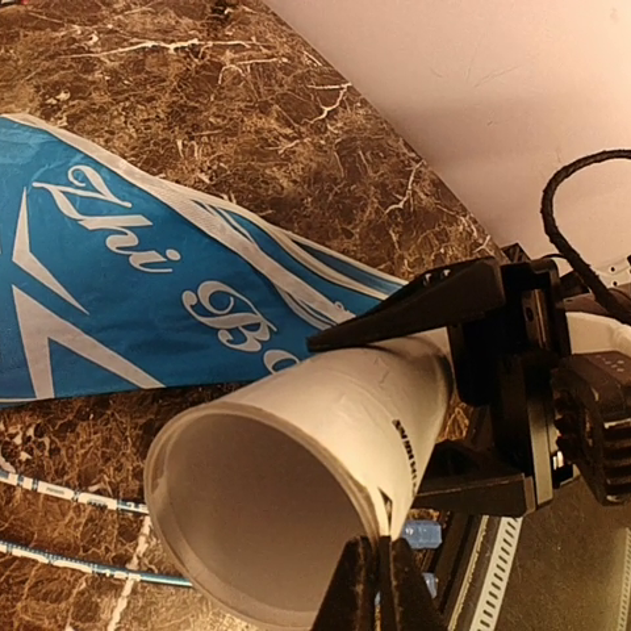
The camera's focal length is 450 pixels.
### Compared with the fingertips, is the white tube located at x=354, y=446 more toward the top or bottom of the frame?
top

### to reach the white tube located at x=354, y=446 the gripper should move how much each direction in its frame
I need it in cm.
left by 0.6 cm, up by 2.0 cm, forward by 1.7 cm

